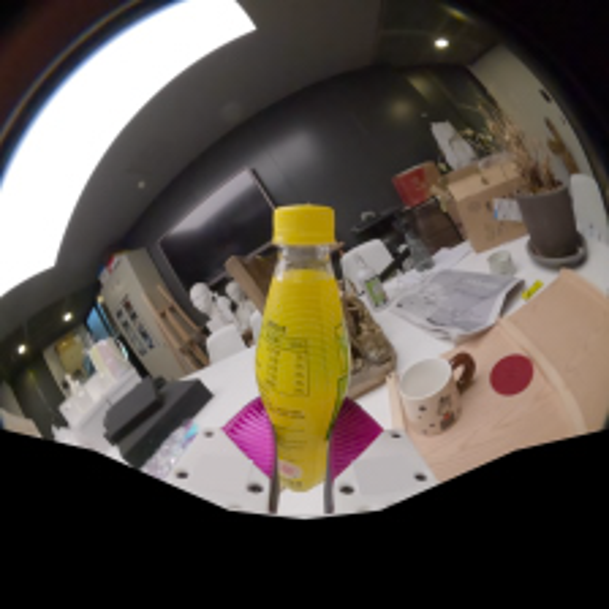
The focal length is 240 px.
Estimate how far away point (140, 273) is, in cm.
241.1
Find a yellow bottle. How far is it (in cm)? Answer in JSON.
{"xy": [303, 357], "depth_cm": 9.7}
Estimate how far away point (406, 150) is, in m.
1.972
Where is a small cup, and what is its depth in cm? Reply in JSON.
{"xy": [420, 384], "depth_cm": 33.5}
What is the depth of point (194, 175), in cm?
229.5
